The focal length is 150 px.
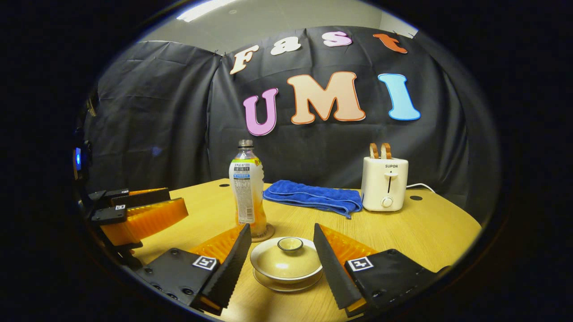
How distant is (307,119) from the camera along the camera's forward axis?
2.402 feet

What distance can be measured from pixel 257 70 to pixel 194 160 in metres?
1.008

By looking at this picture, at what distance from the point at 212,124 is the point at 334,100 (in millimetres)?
1031

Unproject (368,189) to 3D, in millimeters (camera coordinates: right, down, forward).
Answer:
(227, 77, 354)

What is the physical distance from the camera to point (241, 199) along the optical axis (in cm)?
23.2

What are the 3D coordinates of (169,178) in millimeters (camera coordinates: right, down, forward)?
(-970, 125, 885)

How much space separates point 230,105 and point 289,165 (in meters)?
0.767

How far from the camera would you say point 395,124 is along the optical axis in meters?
0.520

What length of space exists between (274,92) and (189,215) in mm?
880

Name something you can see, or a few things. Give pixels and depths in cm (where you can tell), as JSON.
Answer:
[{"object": "saucer", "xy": [288, 282]}, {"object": "wooden table", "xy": [425, 232]}, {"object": "white toaster", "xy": [384, 183], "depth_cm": 31.8}, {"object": "bottle", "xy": [246, 192], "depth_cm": 23.0}, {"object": "folded blue towel", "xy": [313, 197], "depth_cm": 44.5}]

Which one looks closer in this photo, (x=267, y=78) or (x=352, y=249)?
(x=352, y=249)

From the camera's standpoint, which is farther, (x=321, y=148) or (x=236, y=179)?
(x=321, y=148)

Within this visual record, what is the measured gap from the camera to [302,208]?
0.416 meters

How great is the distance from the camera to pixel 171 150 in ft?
2.965

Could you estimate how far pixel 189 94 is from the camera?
0.981 meters

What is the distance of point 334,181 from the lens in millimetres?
713

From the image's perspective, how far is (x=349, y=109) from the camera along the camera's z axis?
0.635 meters

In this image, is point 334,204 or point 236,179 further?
point 334,204
